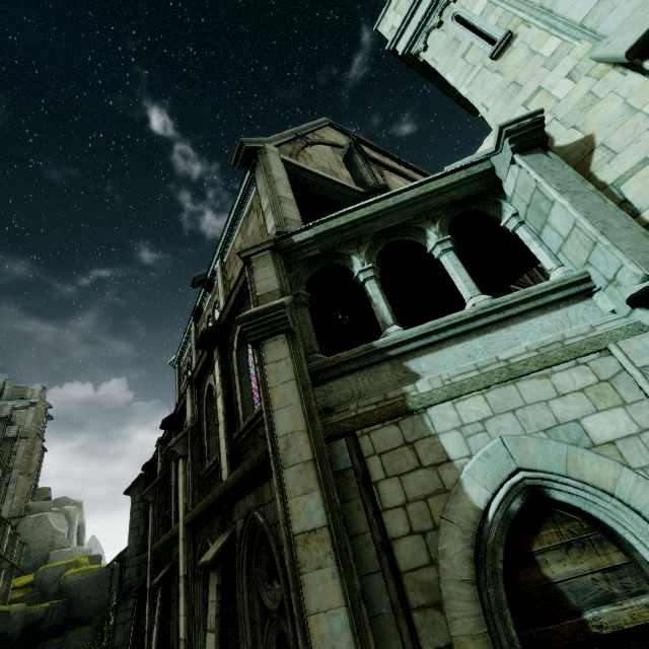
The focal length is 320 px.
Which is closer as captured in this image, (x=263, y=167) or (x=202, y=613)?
(x=202, y=613)

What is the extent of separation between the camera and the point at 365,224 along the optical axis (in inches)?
231

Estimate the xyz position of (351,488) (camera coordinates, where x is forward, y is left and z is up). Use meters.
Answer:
(3.73, -0.31, -1.88)

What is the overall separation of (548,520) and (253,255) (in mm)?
5463

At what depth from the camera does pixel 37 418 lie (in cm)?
4400

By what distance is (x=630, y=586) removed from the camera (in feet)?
9.66

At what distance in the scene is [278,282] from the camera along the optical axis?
548cm

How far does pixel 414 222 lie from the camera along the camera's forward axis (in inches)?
231

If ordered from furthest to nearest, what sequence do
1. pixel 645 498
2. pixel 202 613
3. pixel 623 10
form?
1. pixel 202 613
2. pixel 623 10
3. pixel 645 498

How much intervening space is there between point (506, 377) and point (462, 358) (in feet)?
1.97

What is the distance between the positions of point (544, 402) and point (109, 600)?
3984 centimetres

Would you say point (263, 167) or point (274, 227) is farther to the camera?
point (263, 167)

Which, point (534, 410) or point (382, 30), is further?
point (382, 30)

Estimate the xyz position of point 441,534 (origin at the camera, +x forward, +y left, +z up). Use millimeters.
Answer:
(3346, -1208, -2169)

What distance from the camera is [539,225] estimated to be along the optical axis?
16.5 ft

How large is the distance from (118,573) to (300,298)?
37662 millimetres

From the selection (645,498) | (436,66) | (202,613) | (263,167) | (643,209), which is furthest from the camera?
(263,167)

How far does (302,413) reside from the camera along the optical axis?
13.1 feet

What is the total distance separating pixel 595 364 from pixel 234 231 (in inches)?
430

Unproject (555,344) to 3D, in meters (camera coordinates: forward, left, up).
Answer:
(4.01, -2.85, -0.24)

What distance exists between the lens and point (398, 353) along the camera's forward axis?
4.56m

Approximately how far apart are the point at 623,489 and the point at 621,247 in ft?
9.02

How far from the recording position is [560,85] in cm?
555
